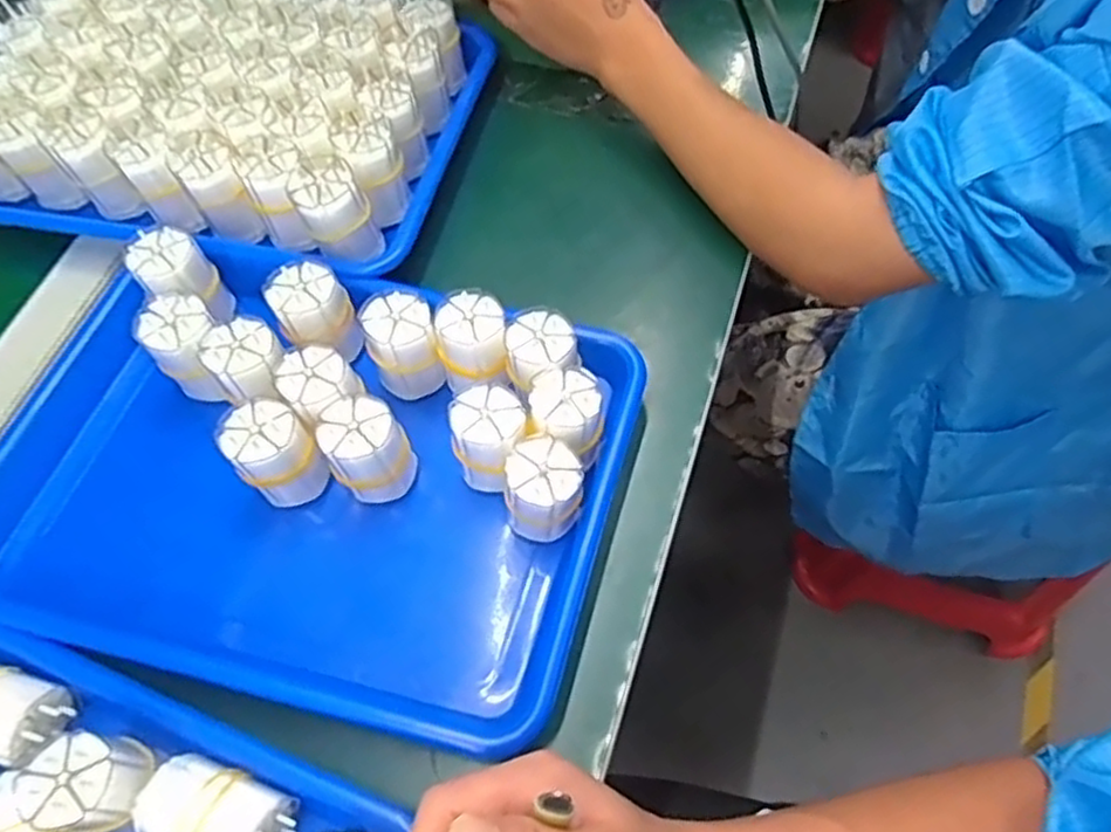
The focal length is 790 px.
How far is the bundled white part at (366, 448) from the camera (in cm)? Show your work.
Opposite edges: (341, 399), (395, 501)
Real span ≈ 6.3 cm
Apparent span = √((395 − 341)² + (501 − 399)²) = 115 px
Distance = focal length × real span / apparent span = 790 × 6.3 / 115 = 43.3 cm
